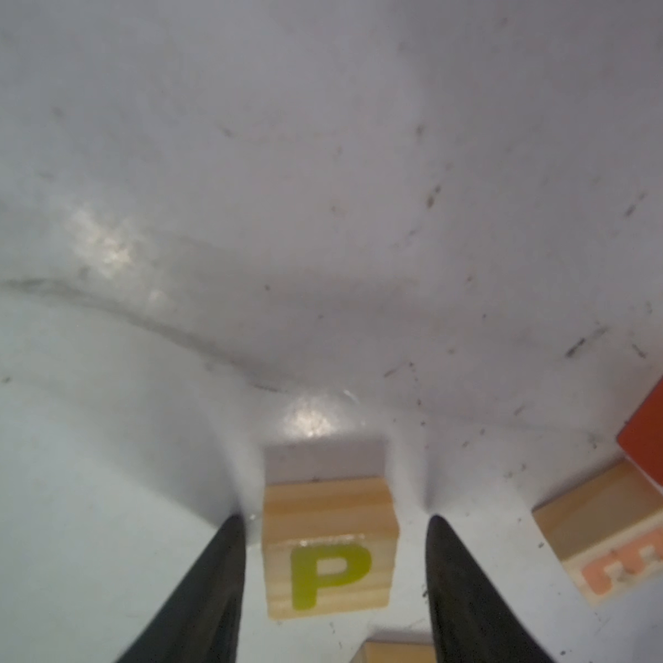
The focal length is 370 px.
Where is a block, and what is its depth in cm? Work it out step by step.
Position in the image: (329, 530)
Edge pixels: (262, 553), (396, 543)
Size in pixels = √((396 − 262)² + (553 − 543)²) = 134 px
Physical size ≈ 2.9 cm
Distance = focal length × physical size / size in pixels = 370 × 2.9 / 134 = 8.0 cm
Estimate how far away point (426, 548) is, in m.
0.10
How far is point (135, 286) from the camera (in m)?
0.07
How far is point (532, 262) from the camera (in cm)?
7.2
